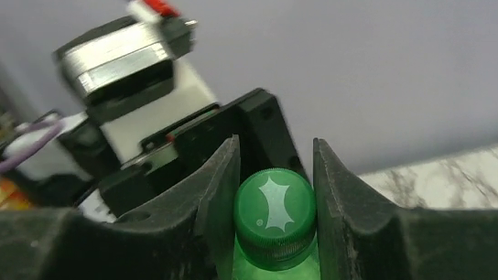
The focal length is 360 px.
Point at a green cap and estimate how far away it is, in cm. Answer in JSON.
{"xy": [275, 213], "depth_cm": 11.0}
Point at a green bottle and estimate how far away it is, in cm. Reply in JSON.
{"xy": [272, 192], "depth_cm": 11.3}
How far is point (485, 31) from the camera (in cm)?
70.8
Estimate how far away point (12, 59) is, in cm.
61.4
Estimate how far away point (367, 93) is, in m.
0.754
